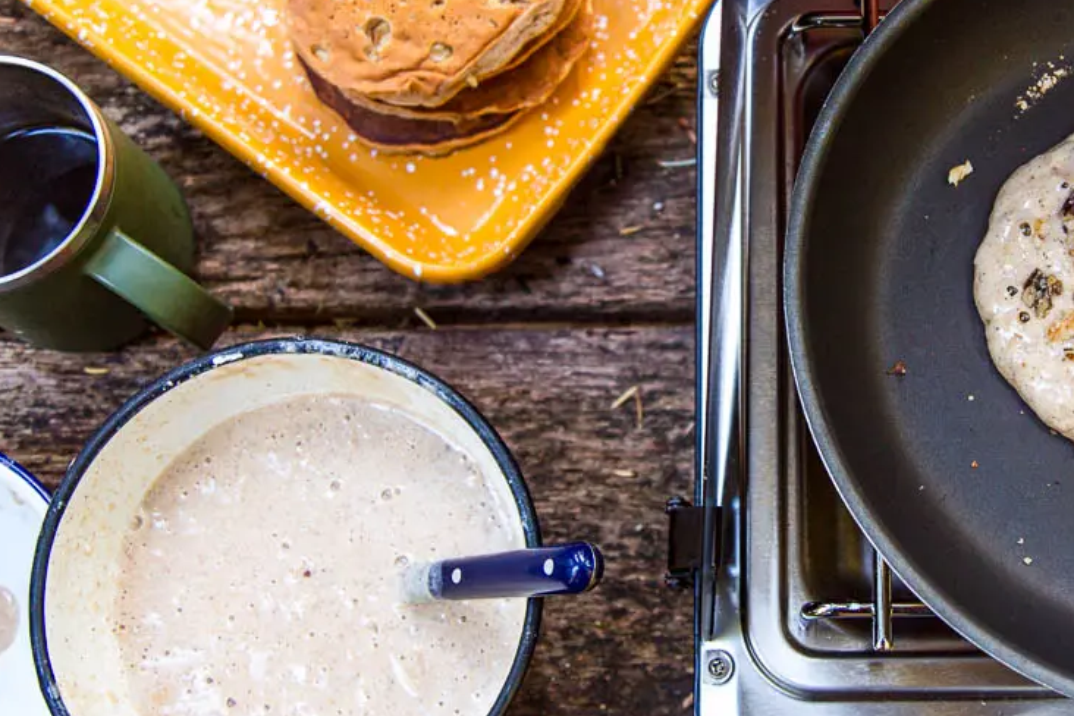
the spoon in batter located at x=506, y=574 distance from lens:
59.0 centimeters
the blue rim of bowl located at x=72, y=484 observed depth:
63.1 centimeters
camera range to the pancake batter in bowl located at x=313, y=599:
66.5 centimeters
